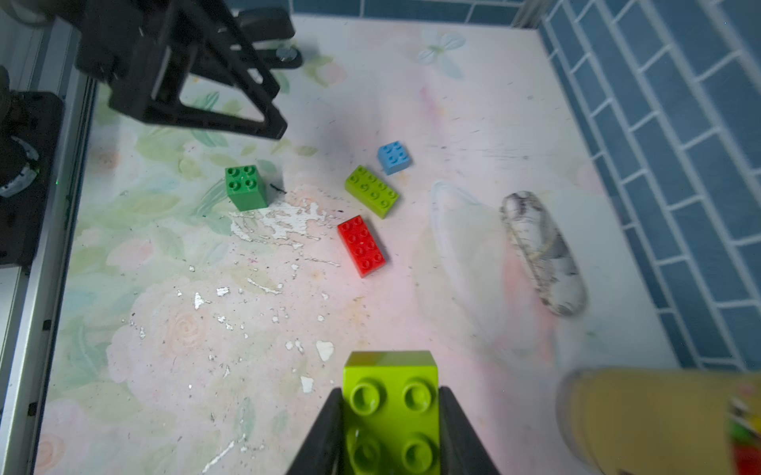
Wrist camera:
> Starting a slow downward pan at the top of the picture, which would a viewer see before the other: the small lime brick at pixel (389, 380) or the green brick at pixel (366, 187)?
the green brick
> In a re-render with exponential distance fog, which would show stronger contrast, the small red brick at pixel (355, 234) or the small lime brick at pixel (389, 380)?
the small lime brick
> First claim: the green brick at pixel (366, 187) is nearer the camera than the small lime brick at pixel (389, 380). Second claim: the small lime brick at pixel (389, 380) is nearer the camera than the green brick at pixel (366, 187). Which is true, the second claim or the first claim?
the second claim
